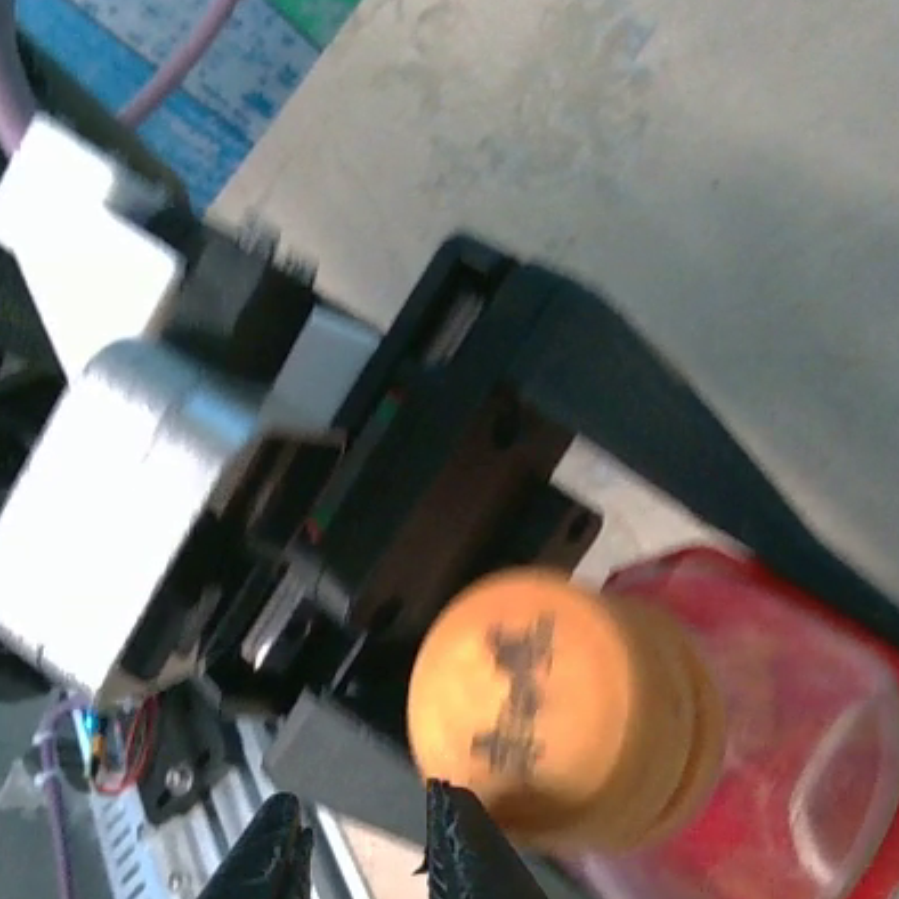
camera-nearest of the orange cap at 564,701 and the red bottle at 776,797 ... The orange cap.
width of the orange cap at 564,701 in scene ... 3.4 centimetres.
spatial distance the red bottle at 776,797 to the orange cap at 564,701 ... 4.3 centimetres.
